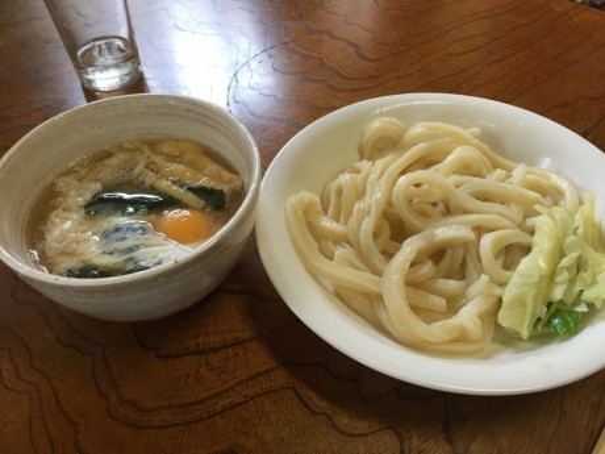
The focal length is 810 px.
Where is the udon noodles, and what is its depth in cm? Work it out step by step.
Location: (425, 230)
Opposite edges: (301, 257), (578, 199)
Span in the image = √((578 - 301)² + (257 - 199)²) = 283 px
Physical span ≈ 18.0 cm
Distance from the camera = focal length × physical span / span in the image = 810 × 18.0 / 283 = 51.5 cm
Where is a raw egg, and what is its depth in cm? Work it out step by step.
Location: (186, 225)
Opposite edges: (154, 224), (217, 228)
Span in the image = √((217 - 154)² + (228 - 224)²) = 63 px
Physical span ≈ 3.7 cm
Distance from the camera = focal length × physical span / span in the image = 810 × 3.7 / 63 = 47.6 cm
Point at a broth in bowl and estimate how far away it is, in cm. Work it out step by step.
Location: (130, 207)
Opposite edges: (28, 241), (238, 175)
Span in the image = √((238 - 28)² + (241 - 175)²) = 220 px
Physical span ≈ 13.3 cm
Distance from the camera = focal length × physical span / span in the image = 810 × 13.3 / 220 = 49.0 cm
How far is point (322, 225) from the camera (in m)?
0.525
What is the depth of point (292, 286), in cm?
46.3
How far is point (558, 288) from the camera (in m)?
0.473
